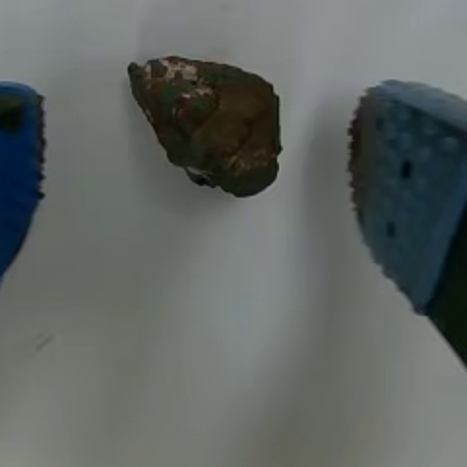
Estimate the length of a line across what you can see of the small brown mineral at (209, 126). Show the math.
True span ≈ 1.9 cm
Edges: (152, 126), (280, 126)
Span in pixels = 280 - 152 = 128 px
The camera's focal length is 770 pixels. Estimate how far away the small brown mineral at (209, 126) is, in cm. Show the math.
Distance from the camera = focal length · true span / span in pixels = 770 · 1.9 / 128 = 11.4 cm
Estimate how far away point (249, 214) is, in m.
0.14
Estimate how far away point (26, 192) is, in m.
0.12
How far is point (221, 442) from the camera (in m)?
0.16
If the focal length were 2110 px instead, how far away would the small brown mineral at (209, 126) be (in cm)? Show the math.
Distance from the camera = focal length · true span / span in pixels = 2110 · 1.9 / 128 = 31.3 cm
